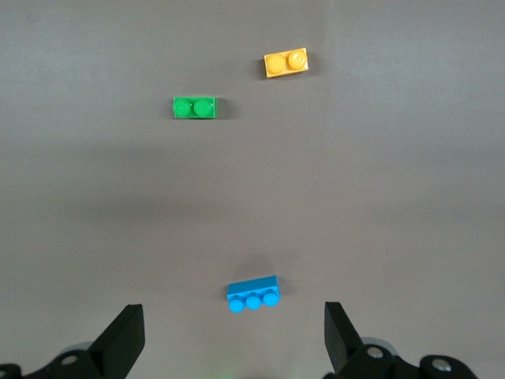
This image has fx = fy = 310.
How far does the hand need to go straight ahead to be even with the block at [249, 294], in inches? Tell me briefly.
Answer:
The block at [249, 294] lies ahead of the gripper tips, along the gripper axis, by 15.5in.
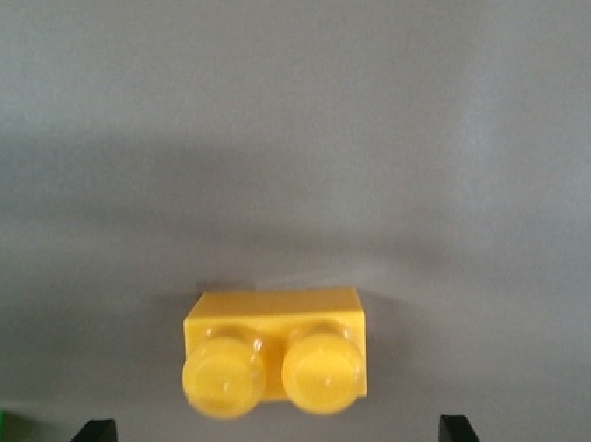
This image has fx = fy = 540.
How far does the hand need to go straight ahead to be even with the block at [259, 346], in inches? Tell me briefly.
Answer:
The block at [259, 346] lies ahead of the gripper tips, along the gripper axis, by 1.2in.
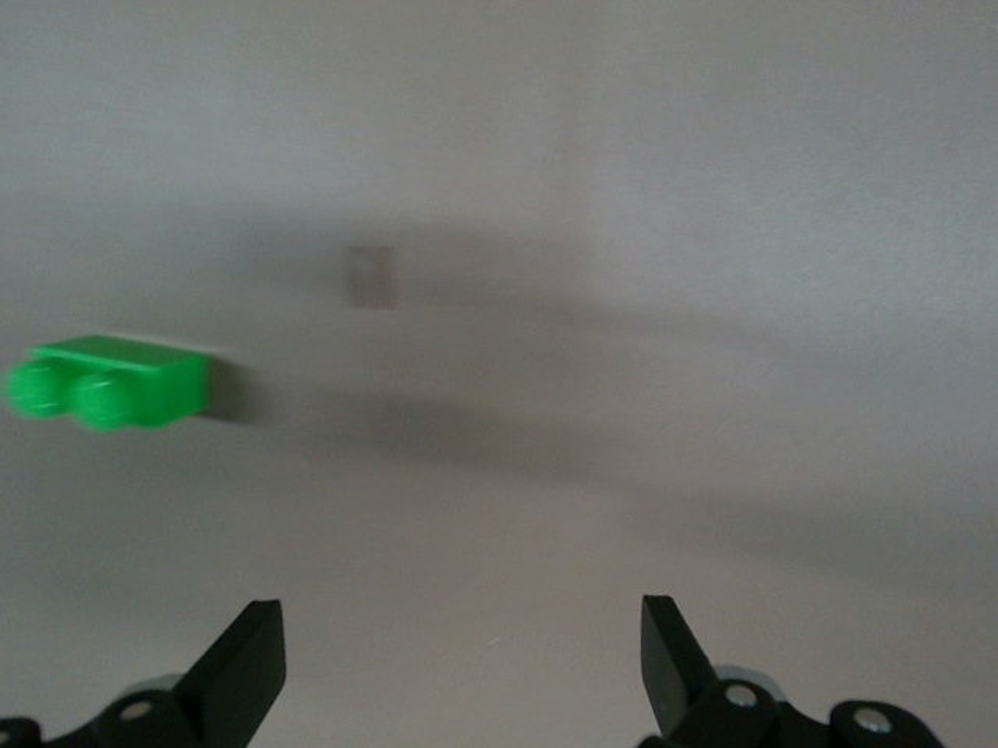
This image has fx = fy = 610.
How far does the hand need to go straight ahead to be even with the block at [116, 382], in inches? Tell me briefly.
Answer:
The block at [116, 382] lies ahead of the gripper tips, along the gripper axis, by 4.4in.
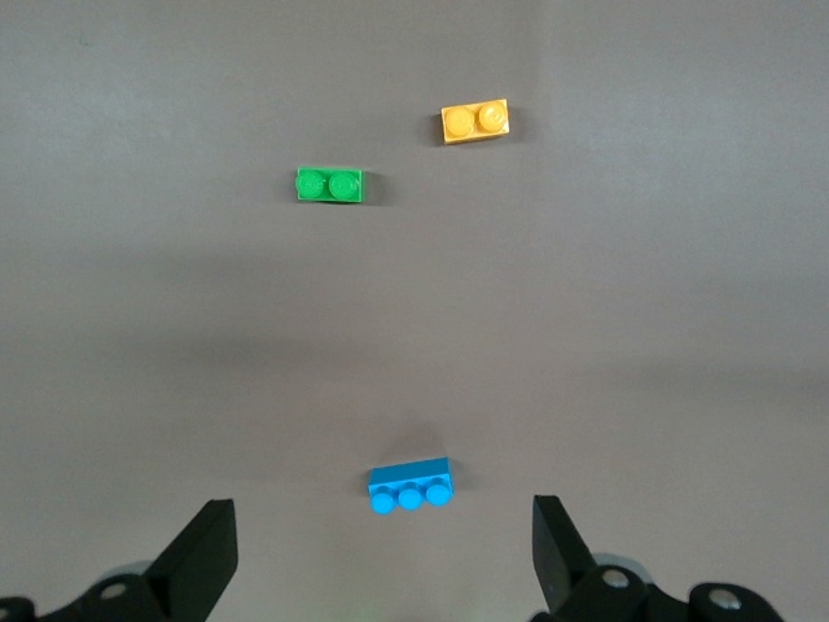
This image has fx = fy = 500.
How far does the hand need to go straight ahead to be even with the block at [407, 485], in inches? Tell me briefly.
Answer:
The block at [407, 485] lies ahead of the gripper tips, along the gripper axis, by 16.0in.
